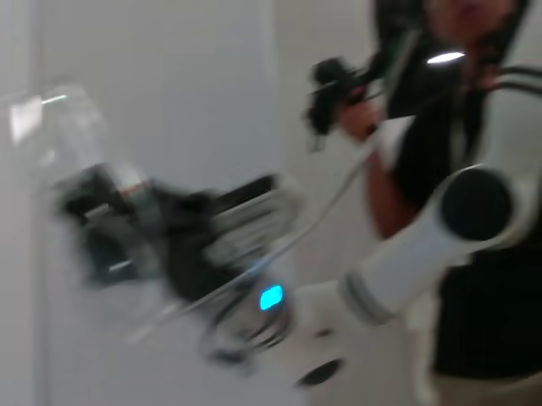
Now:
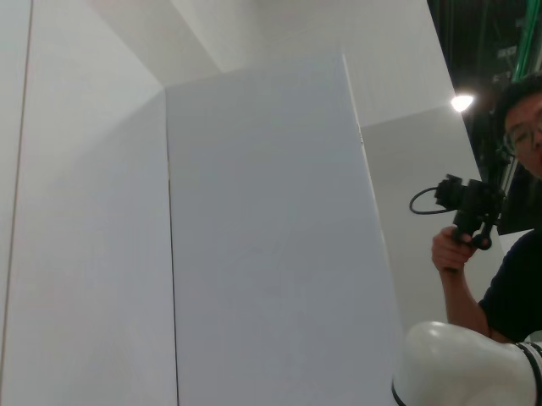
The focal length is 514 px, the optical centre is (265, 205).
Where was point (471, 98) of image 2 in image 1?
out of view
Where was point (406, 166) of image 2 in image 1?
[305, 36]
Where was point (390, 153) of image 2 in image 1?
[290, 21]
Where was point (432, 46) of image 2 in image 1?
out of view
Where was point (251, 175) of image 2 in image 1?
[134, 14]
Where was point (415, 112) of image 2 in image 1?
out of view
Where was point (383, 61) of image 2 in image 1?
out of view
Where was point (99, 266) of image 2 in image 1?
out of view
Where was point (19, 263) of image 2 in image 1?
out of view
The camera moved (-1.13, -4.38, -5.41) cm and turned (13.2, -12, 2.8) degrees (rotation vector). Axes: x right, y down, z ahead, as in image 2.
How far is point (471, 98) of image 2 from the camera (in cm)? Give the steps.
In image 1: out of view, so can't triangulate
Depth ~ 506.3 cm
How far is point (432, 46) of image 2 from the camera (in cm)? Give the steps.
In image 1: out of view, so can't triangulate
Depth ~ 217.1 cm
